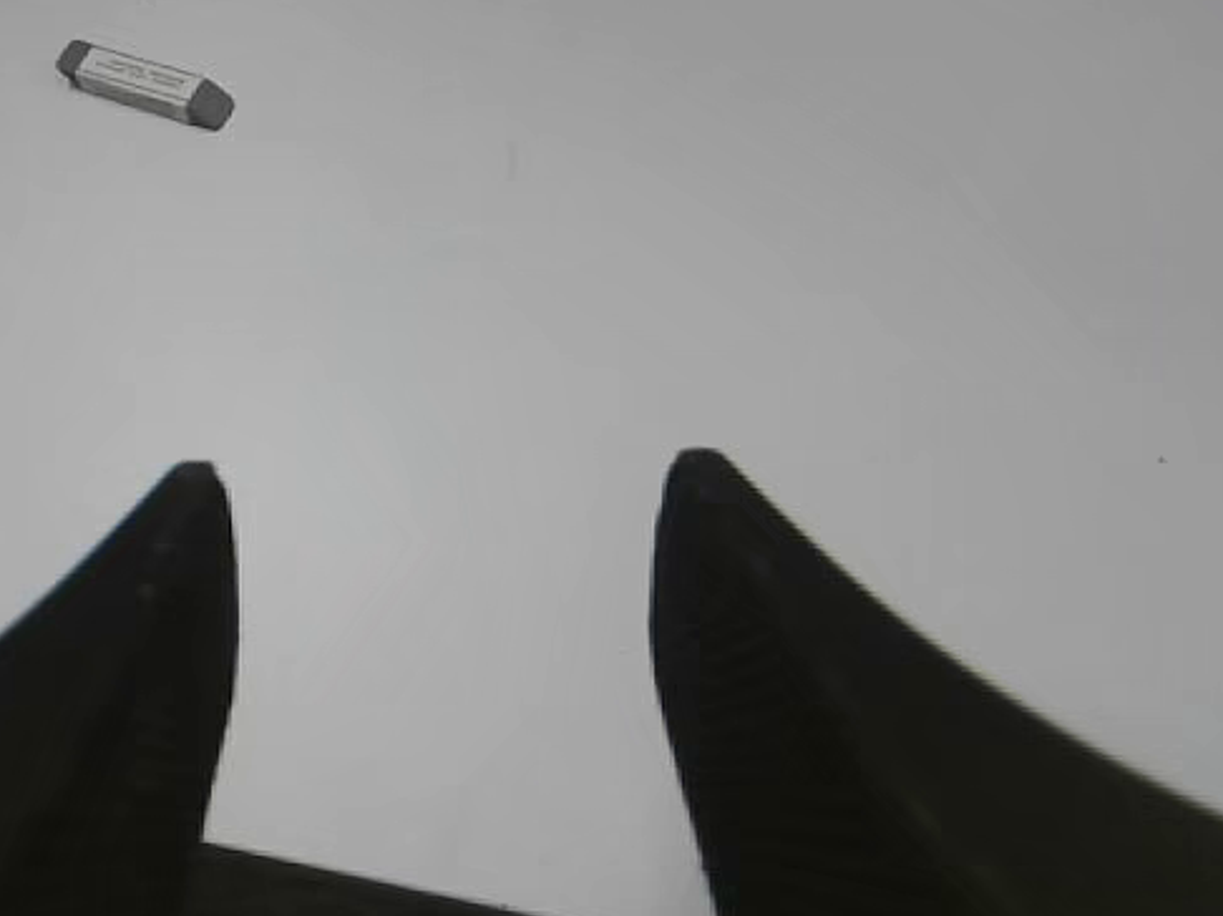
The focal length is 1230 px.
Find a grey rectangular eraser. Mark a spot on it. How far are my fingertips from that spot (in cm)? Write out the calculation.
Where the fingertips would meet: pixel (451, 554), depth: about 12.1 cm
Grey rectangular eraser: pixel (169, 91), depth: about 44.7 cm
Forward = object depth - fingertip depth = 44.7 - 12.1 = 32.6 cm
Right of the fingertips: about -10.5 cm
Down from the fingertips: about -9.9 cm
Distance = sqrt(forward^2 + right^2 + down^2) = sqrt(32.6^2 + (-10.5)^2 + (-9.9)^2) = 35.7 cm
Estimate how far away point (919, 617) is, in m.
0.35
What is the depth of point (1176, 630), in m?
0.35
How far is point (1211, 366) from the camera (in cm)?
39.4
